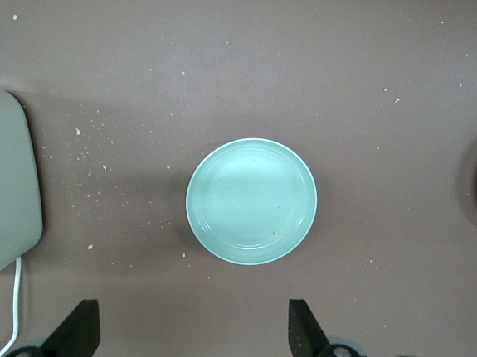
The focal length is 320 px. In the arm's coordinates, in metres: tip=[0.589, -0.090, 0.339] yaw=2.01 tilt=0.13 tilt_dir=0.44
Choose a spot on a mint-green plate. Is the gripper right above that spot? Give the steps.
Mint-green plate: at (251, 194)
Spot straight below the gripper: (207, 177)
Offset right in the image ≈ 0.068 m
Offset up in the image ≈ -0.030 m
Image right, in the arm's axes = (cos(yaw), sin(yaw)) = (cos(2.01), sin(2.01)) = (-0.425, 0.905)
Image up, in the arm's axes = (-sin(yaw), cos(yaw)) = (-0.905, -0.425)
Move = offset right · image right + offset up · image up = 0.068 · (-0.425, 0.905) + (-0.030) · (-0.905, -0.425) = (-0.002, 0.074) m
New position = tip + move = (0.589, -0.090) + (-0.002, 0.074) = (0.587, -0.016) m
Length of the move = √((-0.002)² + 0.074²) = 0.074 m
Lined up (within 0.02 m)? 0.074 ≥ 0.02, so no
